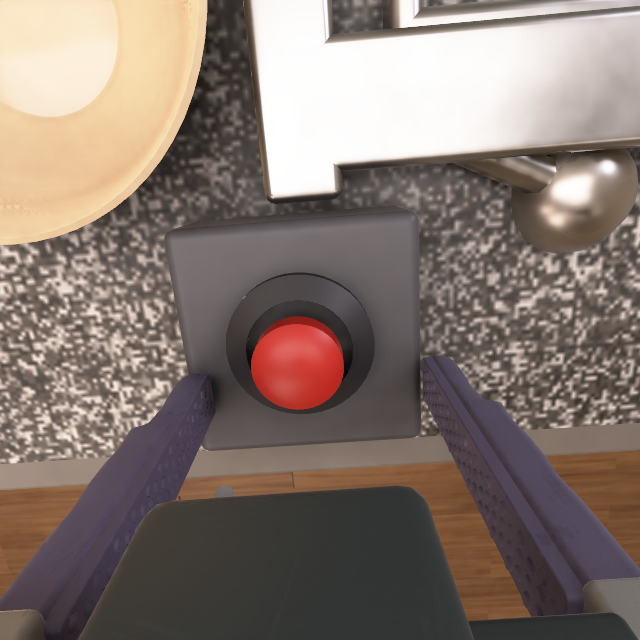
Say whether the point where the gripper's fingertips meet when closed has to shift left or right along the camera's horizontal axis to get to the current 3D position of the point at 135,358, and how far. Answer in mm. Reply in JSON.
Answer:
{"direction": "left", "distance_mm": 88}

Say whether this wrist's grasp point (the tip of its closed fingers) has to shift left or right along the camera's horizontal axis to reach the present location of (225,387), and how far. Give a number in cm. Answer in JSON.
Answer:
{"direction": "left", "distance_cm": 3.5}

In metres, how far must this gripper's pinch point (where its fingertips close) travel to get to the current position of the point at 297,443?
0.03

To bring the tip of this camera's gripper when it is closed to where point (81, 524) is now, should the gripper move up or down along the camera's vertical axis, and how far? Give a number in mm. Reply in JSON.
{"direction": "down", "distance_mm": 18}

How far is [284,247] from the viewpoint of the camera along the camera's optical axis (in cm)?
15.1

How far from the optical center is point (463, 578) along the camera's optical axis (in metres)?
1.41

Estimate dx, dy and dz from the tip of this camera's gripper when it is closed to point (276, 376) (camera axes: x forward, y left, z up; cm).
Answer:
(-3.0, 1.3, 0.7)

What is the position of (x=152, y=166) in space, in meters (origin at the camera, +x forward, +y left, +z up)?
(0.135, 0.052, 0.048)

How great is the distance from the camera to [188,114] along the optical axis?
0.18m

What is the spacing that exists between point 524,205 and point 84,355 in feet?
0.69

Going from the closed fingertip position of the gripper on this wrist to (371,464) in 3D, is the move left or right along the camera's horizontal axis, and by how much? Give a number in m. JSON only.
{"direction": "right", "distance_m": 0.028}

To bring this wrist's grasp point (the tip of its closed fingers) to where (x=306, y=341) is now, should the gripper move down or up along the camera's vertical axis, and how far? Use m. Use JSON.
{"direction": "up", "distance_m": 0.018}

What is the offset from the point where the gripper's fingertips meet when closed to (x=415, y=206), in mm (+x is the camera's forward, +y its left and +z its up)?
(20, -42, 74)

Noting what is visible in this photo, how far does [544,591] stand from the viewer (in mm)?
76

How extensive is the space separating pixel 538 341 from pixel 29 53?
24.4cm

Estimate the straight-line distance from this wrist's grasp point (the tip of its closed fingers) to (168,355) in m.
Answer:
0.08

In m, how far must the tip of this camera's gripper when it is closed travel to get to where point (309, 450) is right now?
0.07

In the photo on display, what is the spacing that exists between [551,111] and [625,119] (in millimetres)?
27

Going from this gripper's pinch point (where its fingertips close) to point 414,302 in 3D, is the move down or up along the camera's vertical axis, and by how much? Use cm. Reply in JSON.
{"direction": "up", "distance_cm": 3.1}

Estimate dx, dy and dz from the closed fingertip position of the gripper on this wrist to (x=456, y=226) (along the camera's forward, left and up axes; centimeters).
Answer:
(2.2, -6.1, 6.6)
